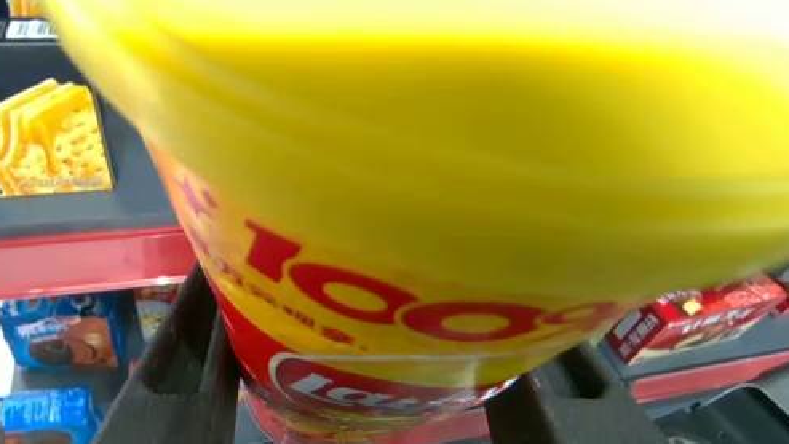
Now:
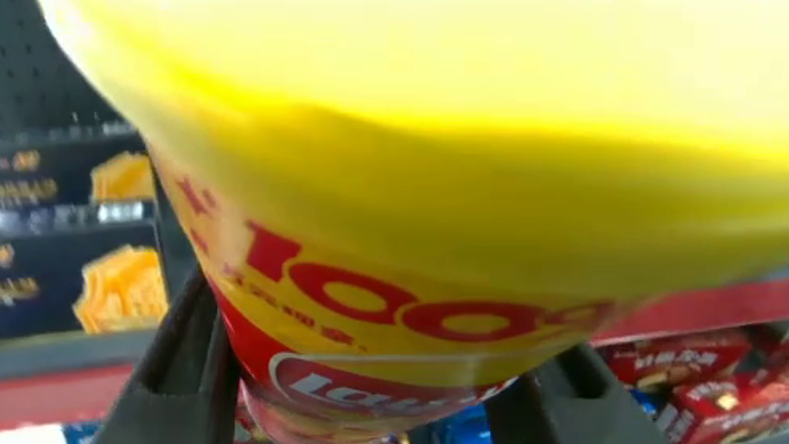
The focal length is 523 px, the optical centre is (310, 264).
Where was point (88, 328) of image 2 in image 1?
[5, 189]
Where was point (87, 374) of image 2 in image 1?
[4, 244]
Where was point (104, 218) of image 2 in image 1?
[14, 33]
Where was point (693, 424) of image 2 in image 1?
[656, 327]
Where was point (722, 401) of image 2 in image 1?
[687, 306]
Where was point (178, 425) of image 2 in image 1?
on the gripper
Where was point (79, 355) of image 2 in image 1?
out of view
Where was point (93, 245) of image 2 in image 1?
[0, 72]
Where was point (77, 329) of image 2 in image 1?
out of view
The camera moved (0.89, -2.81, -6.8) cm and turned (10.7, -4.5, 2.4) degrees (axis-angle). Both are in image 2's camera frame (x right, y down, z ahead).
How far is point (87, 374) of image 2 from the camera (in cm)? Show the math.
In image 1: (4, 244)
Lens distortion: small
With the camera's turn undone = (4, 244) rotated by (-10.7, 4.5, -2.4) degrees = (55, 353)
Disparity in x = 55 - 87 = -32 px
Pixels from centre = 55 - 310 = -255 px
Depth = (focal length × move right - pixels from centre × move ahead) / disparity = (523 × 0.89 - (-255) × (-6.8)) / (-32) = (465.47 - 1734) / (-32) = -1268.53 / (-32) = 39.6 cm
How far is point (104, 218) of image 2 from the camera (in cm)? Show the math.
In image 1: (14, 33)
Lens distortion: small
With the camera's turn undone = (14, 33) rotated by (-10.7, 4.5, -2.4) degrees = (75, 159)
Disparity in y = 159 - 218 = -59 px
Pixels from centre = 159 - 264 = -105 px
Depth = (focal length × move down - pixels from centre × move ahead) / disparity = (523 × (-2.81) - (-105) × (-6.8)) / (-59) = (-1469.63 - 714) / (-59) = -2183.63 / (-59) = 37.0 cm
